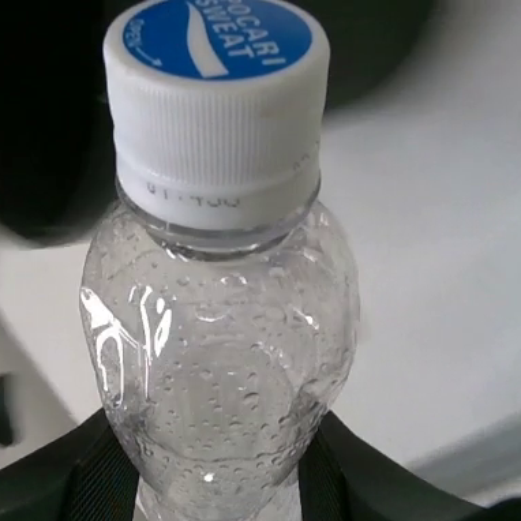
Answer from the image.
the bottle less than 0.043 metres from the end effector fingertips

no

